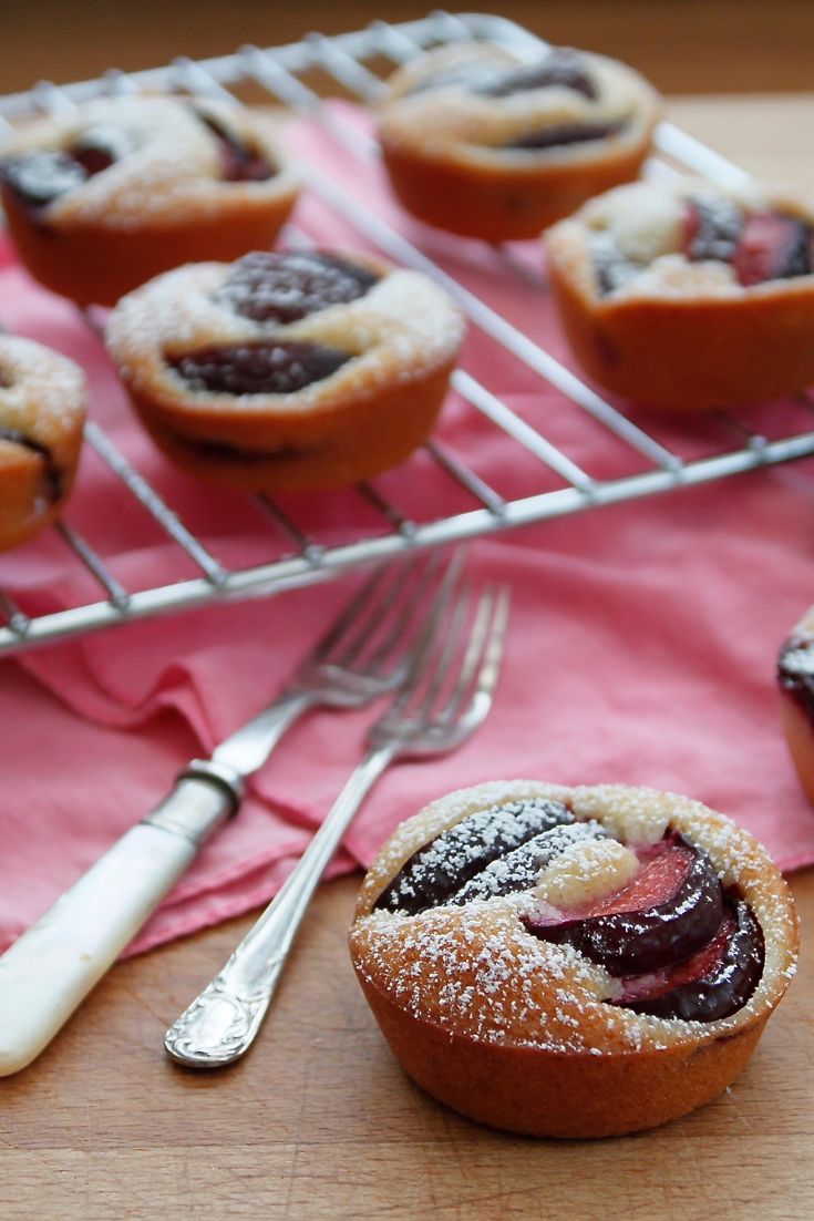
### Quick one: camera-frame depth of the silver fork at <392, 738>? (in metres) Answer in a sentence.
It's 0.488 m away.

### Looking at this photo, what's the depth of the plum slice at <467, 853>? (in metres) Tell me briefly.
About 0.420 m.

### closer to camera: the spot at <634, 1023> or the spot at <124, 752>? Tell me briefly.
The spot at <634, 1023>, I think.

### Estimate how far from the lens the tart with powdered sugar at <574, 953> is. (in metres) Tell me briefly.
Around 0.400 m.

